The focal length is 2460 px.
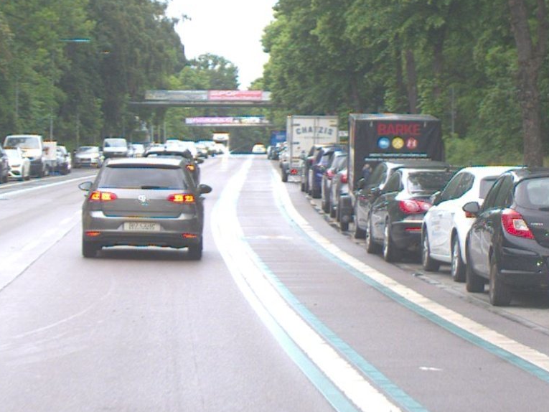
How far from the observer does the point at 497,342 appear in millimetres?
20906

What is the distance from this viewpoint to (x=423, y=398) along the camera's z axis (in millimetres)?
15843

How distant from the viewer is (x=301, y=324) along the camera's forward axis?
2274cm

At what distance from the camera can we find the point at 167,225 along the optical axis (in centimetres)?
3389

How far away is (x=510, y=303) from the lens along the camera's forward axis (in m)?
26.4

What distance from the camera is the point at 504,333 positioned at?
2186 cm

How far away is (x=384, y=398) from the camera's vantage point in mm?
15837
